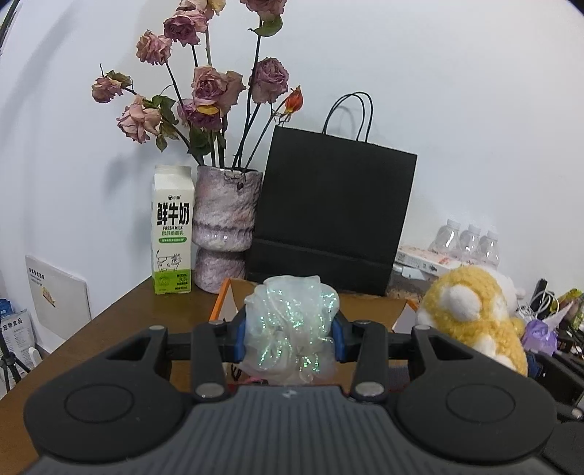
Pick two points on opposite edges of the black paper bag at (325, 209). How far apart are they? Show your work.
Physical size ≈ 24.8 cm
Edges: (260, 195), (402, 226)
Apparent size = sqrt((402 - 260)^2 + (226 - 195)^2) = 145 px
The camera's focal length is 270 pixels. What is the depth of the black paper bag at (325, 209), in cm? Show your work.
Depth = focal length * physical size / apparent size = 270 * 24.8 / 145 = 46.2 cm
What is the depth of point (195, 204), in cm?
46.9
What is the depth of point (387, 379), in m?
0.06
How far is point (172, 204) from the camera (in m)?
0.43
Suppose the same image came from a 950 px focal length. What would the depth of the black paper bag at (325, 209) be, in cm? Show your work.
Depth = focal length * physical size / apparent size = 950 * 24.8 / 145 = 162.5 cm
